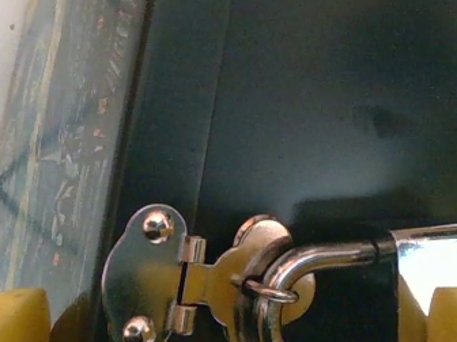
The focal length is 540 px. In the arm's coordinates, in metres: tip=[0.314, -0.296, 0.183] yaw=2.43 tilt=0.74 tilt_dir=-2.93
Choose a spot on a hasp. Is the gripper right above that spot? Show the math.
Hasp: pixel (154, 280)
Spot straight below the gripper: (222, 308)
Error right in the image: about -0.014 m
Error up in the image: about 0.007 m
Image right, in the arm's axes = (cos(yaw), sin(yaw)) = (cos(2.43), sin(2.43)) = (-0.757, 0.653)
Image up, in the arm's axes = (-sin(yaw), cos(yaw)) = (-0.653, -0.757)
Move = error right * image right + error up * image up = -0.014 * (-0.757, 0.653) + 0.007 * (-0.653, -0.757) = (0.006, -0.014) m
Target = tip + move = (0.314, -0.296) + (0.006, -0.014) = (0.320, -0.310) m
Distance to move = sqrt(0.006^2 + (-0.014)^2) = 0.015 m
Lined up (within 0.02 m)? 0.015 < 0.02, so yes
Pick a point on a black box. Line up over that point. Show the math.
Black box: pixel (342, 35)
Spot straight below the gripper: (222, 308)
Error right in the image: about 0.032 m
Error up in the image: about 0.056 m
Image right, in the arm's axes = (cos(yaw), sin(yaw)) = (cos(2.43), sin(2.43)) = (-0.757, 0.653)
Image up, in the arm's axes = (-sin(yaw), cos(yaw)) = (-0.653, -0.757)
Move = error right * image right + error up * image up = 0.032 * (-0.757, 0.653) + 0.056 * (-0.653, -0.757) = (-0.061, -0.021) m
Target = tip + move = (0.314, -0.296) + (-0.061, -0.021) = (0.253, -0.317) m
Distance to move = sqrt((-0.061)^2 + (-0.021)^2) = 0.065 m
Already lined up (within 0.02 m)? 0.065 >= 0.02, so no
